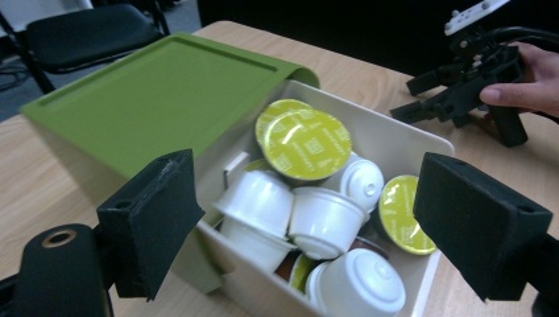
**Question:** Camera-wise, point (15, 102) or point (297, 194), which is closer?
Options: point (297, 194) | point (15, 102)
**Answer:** point (297, 194)

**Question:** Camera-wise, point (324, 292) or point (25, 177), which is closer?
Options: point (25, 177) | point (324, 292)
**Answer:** point (324, 292)

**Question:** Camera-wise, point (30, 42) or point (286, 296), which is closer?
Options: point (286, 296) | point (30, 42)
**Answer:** point (286, 296)

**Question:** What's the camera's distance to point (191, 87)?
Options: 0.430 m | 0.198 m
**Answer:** 0.198 m

